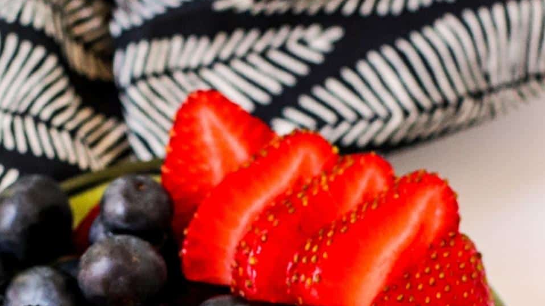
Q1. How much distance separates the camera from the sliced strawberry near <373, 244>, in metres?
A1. 0.222 meters

